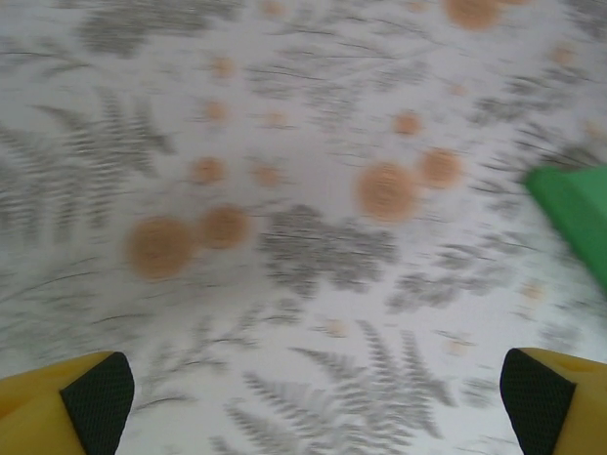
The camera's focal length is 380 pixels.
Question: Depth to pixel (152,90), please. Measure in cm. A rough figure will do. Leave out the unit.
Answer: 26

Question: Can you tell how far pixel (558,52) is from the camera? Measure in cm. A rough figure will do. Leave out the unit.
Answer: 29

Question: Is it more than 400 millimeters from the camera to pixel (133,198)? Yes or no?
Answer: No

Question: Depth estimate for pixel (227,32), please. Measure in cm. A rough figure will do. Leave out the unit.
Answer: 28

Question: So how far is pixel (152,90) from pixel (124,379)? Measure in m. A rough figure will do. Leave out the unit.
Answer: 0.22

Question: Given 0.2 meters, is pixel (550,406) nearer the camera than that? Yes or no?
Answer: Yes

